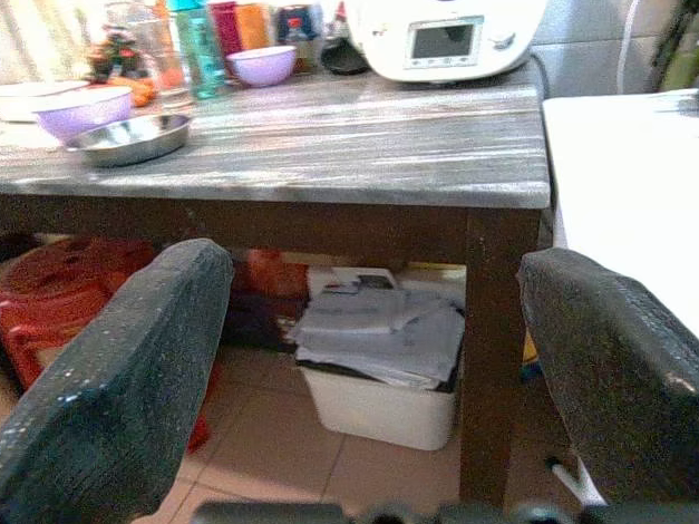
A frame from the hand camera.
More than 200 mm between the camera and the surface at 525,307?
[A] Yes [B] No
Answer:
[B]
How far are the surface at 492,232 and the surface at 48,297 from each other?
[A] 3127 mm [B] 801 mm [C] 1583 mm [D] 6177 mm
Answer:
[B]
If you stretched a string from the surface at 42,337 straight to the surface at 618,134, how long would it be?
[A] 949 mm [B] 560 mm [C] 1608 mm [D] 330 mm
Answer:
[A]
